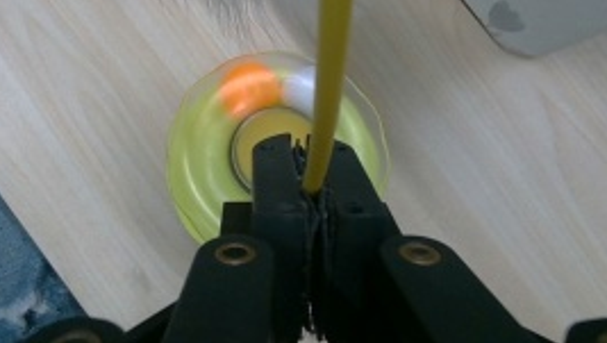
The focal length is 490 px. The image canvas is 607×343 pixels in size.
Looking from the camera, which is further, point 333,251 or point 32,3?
point 32,3

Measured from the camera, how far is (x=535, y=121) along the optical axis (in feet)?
0.894

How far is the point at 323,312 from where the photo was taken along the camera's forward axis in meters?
0.087

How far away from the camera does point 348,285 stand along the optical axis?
84 millimetres

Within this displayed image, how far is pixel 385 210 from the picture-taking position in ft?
0.280

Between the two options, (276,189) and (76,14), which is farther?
(76,14)

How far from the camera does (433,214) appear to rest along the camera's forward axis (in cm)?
26.6

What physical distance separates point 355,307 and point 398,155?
186 millimetres

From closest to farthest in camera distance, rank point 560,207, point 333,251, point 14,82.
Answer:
point 333,251
point 14,82
point 560,207

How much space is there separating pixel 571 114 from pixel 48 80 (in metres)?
0.276

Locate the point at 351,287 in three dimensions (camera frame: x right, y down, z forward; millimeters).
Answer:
(8, 19, 84)

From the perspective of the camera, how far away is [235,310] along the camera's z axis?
63 millimetres

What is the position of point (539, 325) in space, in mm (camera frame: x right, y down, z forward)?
(121, 80, 272)

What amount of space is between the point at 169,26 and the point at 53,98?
7.1 cm

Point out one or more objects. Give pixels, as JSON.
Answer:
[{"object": "thin yellow stem", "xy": [337, 10]}]

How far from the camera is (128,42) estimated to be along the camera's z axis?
24.8 centimetres

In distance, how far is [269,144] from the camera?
129 mm

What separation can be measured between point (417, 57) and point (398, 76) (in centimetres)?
1.4
